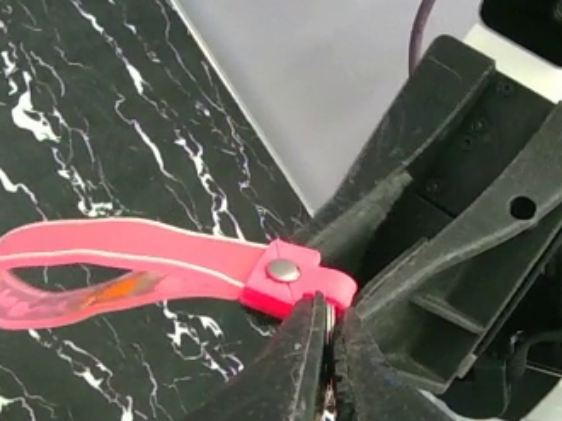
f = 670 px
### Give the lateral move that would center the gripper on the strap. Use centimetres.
3.7 cm left, more or less.

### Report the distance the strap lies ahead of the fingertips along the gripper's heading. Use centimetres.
It's 1.1 cm.

